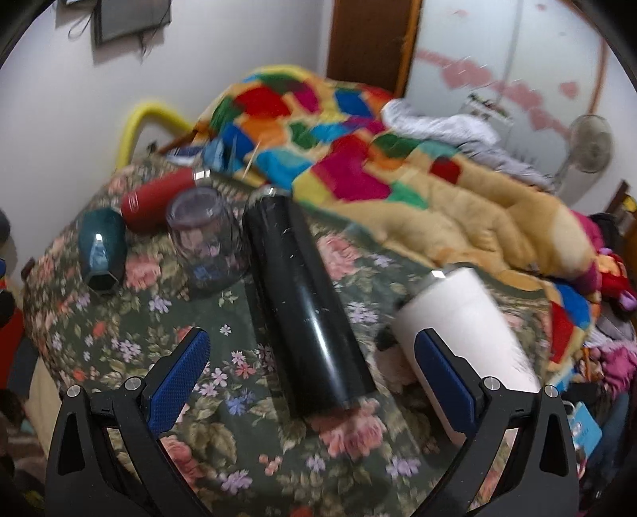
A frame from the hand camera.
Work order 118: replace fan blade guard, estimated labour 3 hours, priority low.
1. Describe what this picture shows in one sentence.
A gripper reaches over a floral cloth holding several cylindrical containers, with a colourful blanket and a fan in the background.
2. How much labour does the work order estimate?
3 hours
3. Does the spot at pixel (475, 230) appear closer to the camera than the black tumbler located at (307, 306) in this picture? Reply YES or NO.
NO
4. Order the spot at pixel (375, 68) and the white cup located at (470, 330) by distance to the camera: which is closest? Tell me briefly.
Going with the white cup located at (470, 330).
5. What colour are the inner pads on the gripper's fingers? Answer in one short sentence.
The pads are blue.
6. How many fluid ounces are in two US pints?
32 fluid ounces
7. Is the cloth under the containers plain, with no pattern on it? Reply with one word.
No
